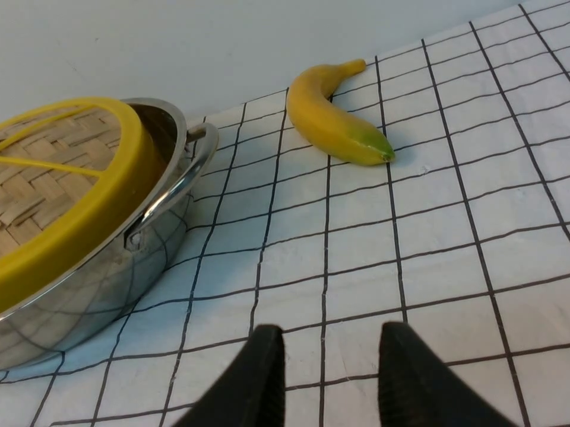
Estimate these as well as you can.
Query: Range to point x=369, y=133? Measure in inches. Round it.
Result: 16 inches
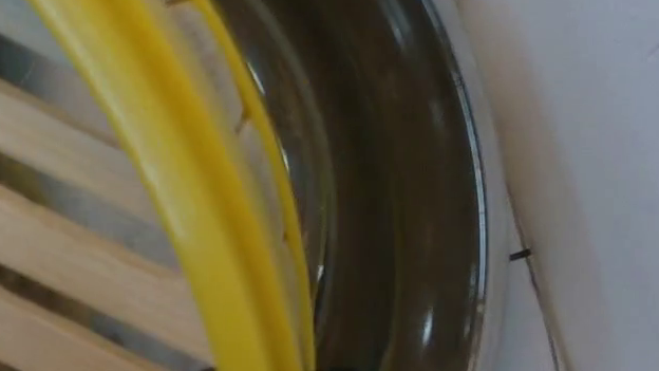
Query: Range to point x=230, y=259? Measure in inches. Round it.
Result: 3 inches
